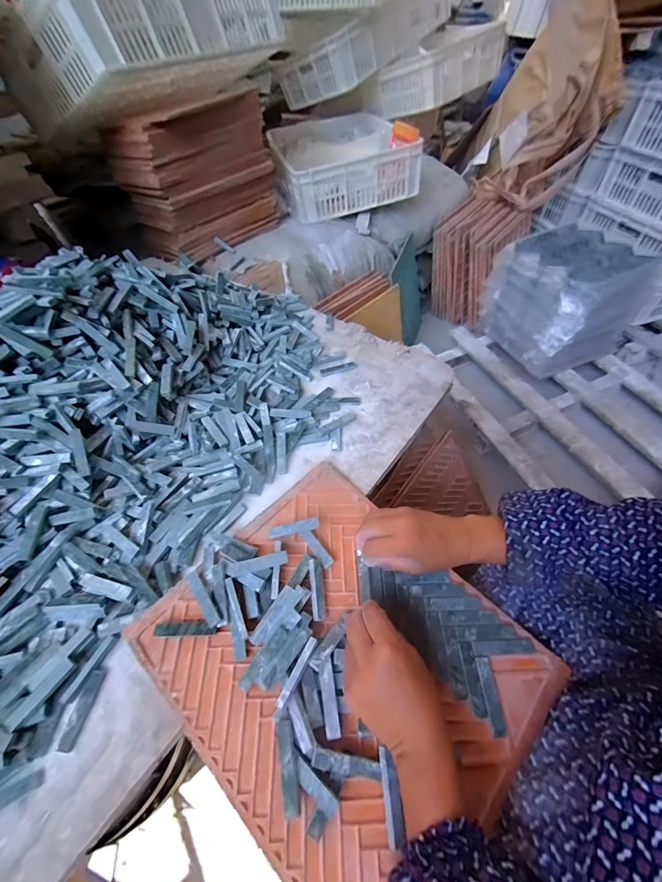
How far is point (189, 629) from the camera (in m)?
0.353
